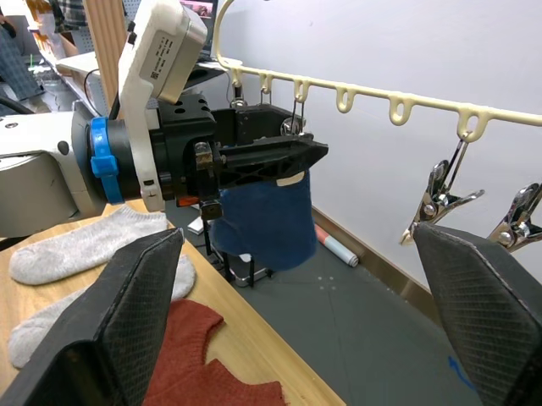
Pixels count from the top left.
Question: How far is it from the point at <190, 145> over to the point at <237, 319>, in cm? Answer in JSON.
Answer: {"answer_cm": 22.7}

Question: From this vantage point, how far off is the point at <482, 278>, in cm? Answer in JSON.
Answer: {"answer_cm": 7.1}

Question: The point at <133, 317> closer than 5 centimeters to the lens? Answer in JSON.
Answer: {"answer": false}

